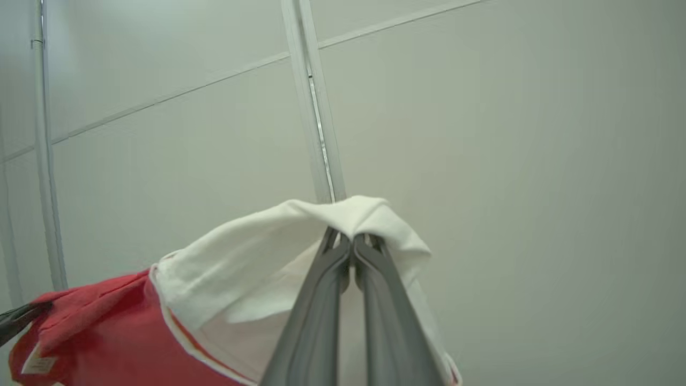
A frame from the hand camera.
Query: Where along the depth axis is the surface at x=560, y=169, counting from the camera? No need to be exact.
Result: approx. 18 inches
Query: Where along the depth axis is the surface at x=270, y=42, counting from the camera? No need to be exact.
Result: approx. 23 inches
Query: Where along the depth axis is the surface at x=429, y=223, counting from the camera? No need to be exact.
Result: approx. 20 inches
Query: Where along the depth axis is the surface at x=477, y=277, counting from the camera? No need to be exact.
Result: approx. 19 inches
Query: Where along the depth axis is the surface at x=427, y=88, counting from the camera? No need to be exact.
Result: approx. 20 inches
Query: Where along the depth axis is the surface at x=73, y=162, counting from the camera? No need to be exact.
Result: approx. 27 inches
